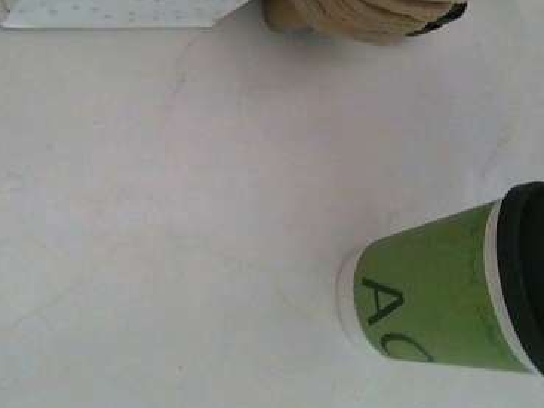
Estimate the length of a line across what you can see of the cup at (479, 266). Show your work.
Physical size ≈ 7.6 cm
Opposite edges: (464, 366), (489, 203)
Apparent size = √((489 − 464)² + (366 − 203)²) = 165 px
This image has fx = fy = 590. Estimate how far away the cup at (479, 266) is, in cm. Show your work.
Depth = focal length × physical size ÷ apparent size = 590 × 7.6 ÷ 165 = 27.2 cm
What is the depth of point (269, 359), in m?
0.28
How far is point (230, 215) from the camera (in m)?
0.28
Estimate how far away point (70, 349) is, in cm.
21.8
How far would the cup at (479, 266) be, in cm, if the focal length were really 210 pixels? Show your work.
Depth = focal length × physical size ÷ apparent size = 210 × 7.6 ÷ 165 = 9.7 cm
